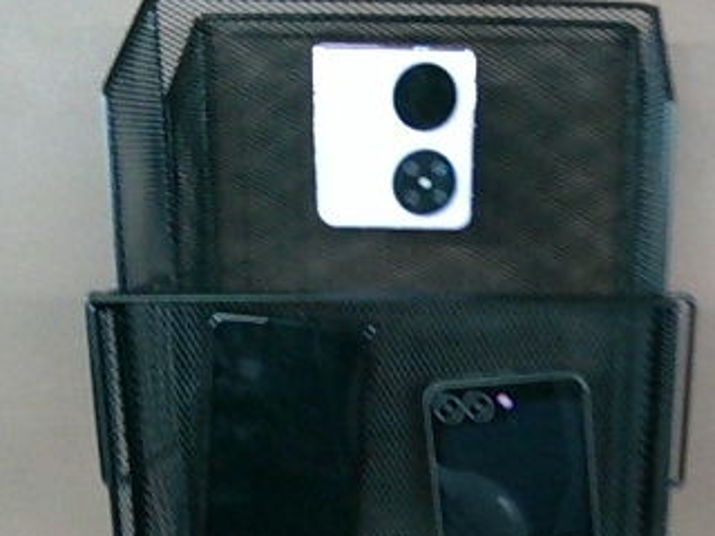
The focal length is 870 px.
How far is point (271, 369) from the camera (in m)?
0.38
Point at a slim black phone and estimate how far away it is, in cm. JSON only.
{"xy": [287, 374], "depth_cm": 37.7}
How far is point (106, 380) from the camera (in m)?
0.37
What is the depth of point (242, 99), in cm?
48.5
